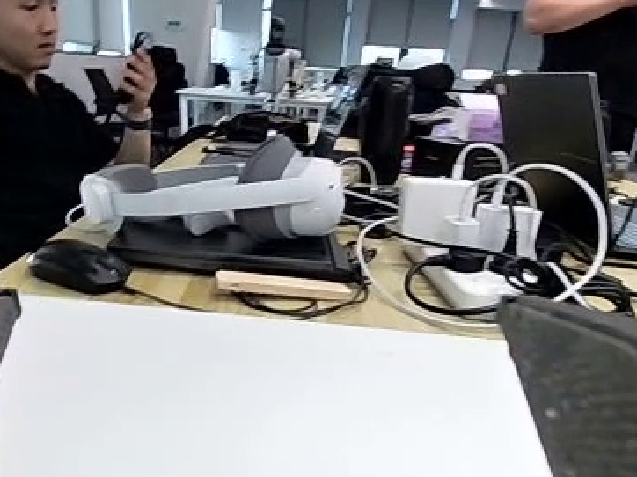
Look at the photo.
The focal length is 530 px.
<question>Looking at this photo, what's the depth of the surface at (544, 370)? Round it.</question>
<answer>Roughly 8 centimeters.</answer>
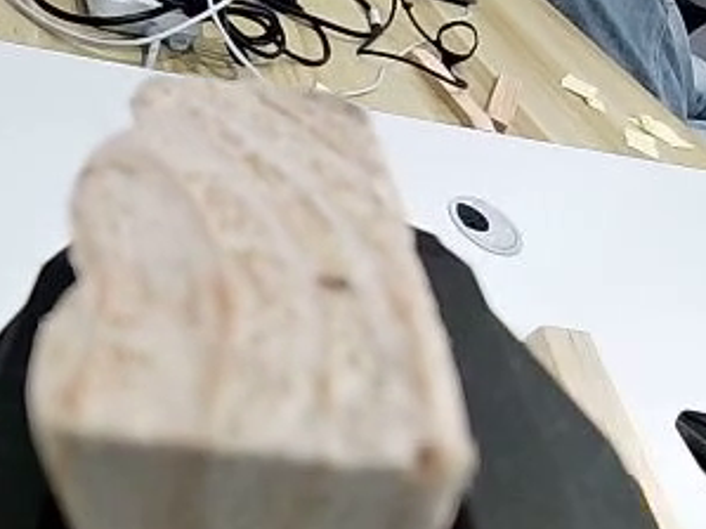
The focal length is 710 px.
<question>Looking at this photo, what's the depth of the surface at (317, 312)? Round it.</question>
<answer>Roughly 6 centimeters.</answer>
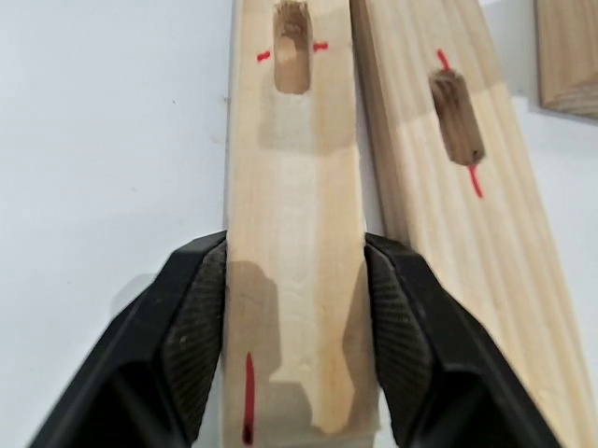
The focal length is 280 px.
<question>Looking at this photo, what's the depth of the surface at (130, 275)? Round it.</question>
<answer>Roughly 10 centimeters.</answer>
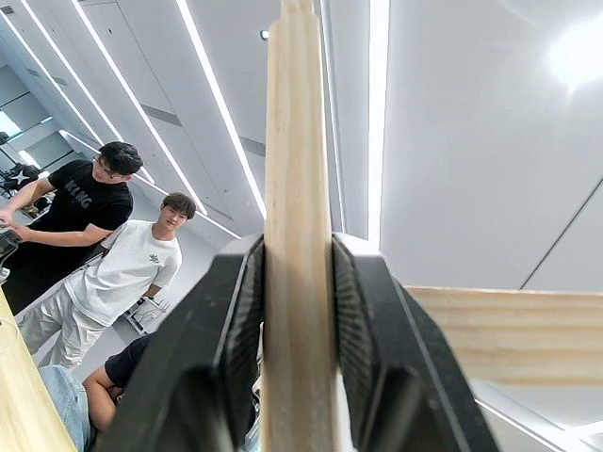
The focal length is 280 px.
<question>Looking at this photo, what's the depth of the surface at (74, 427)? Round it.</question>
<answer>Roughly 88 centimeters.</answer>
